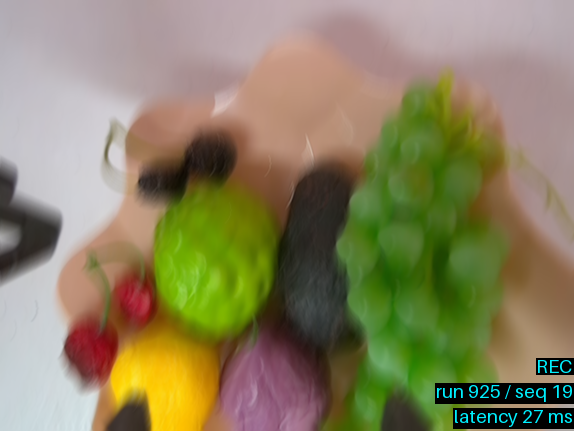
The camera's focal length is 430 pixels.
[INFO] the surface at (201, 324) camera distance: 21.7 cm.
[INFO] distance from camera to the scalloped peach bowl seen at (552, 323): 19.3 cm.
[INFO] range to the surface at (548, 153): 25.2 cm.
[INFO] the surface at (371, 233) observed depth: 18.7 cm.
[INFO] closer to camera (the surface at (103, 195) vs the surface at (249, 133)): The surface at (249, 133).
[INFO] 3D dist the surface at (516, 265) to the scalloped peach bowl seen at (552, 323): 2.6 cm.
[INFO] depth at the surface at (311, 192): 22.8 cm.
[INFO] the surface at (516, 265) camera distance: 20.7 cm.
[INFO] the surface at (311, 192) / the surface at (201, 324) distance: 8.3 cm.
